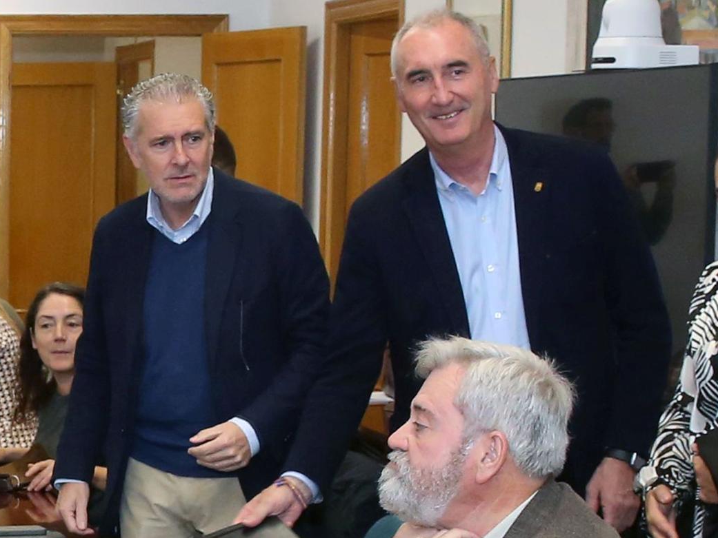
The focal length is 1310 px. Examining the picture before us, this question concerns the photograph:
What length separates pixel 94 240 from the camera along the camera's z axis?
2847 mm

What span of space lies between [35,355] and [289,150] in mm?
2841

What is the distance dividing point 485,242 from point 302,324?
18.8 inches

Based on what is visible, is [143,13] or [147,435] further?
[143,13]

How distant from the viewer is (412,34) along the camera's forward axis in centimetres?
232

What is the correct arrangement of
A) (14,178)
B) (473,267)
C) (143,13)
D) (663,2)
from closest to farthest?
1. (473,267)
2. (663,2)
3. (143,13)
4. (14,178)

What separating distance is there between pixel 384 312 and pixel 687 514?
67cm

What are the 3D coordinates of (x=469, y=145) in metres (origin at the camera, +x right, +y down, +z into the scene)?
(0.19, -0.22, 2.30)

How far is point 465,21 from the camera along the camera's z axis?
234 centimetres

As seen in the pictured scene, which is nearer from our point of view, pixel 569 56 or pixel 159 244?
pixel 159 244

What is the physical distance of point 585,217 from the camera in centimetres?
233

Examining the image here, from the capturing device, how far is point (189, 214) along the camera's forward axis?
8.82 feet

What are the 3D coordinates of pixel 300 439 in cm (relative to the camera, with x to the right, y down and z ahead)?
(-11, 32, 245)

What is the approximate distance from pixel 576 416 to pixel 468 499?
56 centimetres

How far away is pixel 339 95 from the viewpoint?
644 cm

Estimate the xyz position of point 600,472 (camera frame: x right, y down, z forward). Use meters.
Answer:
(0.43, 0.36, 2.33)

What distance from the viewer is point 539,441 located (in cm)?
186

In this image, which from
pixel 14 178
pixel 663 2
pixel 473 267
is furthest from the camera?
pixel 14 178

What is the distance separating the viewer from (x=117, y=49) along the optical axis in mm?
8972

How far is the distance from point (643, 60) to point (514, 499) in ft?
6.52

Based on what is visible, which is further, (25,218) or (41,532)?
(25,218)

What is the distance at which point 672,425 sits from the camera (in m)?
2.46

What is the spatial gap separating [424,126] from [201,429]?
0.79m
